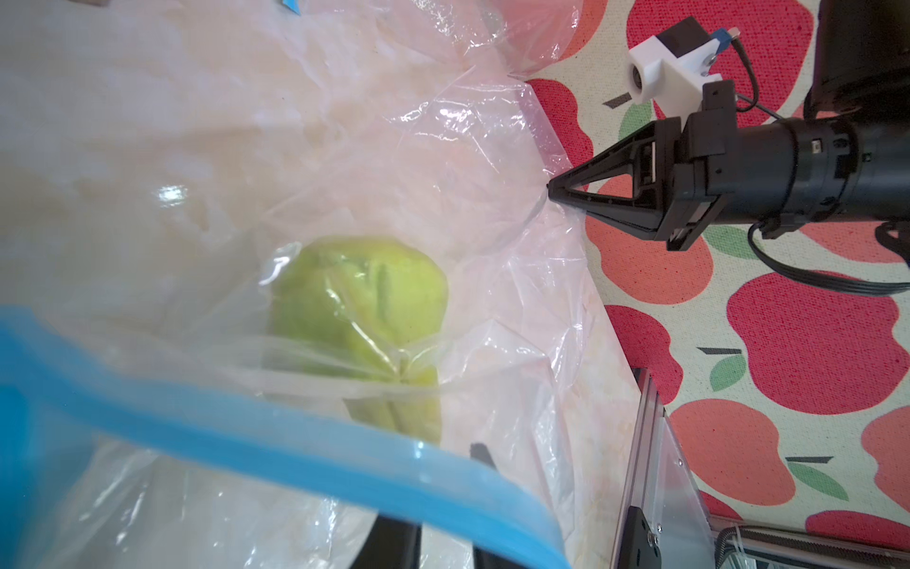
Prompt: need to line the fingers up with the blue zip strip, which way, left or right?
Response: Left.

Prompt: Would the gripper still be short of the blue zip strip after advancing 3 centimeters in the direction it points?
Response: No.

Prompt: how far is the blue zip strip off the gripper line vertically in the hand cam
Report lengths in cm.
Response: Down by 2.5 centimeters.

